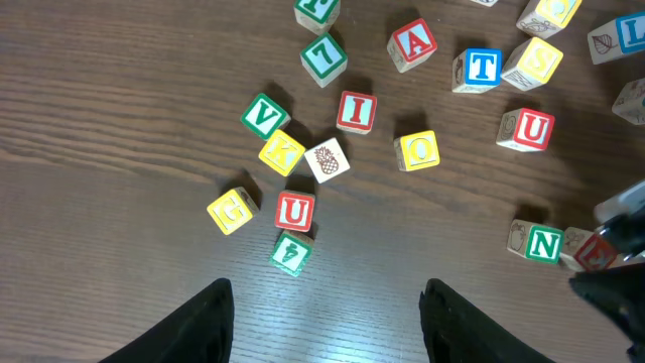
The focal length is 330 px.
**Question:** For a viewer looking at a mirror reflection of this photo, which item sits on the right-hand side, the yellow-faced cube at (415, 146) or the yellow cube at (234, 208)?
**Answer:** the yellow cube

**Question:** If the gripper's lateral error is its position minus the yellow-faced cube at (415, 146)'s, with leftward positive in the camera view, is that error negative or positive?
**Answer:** positive

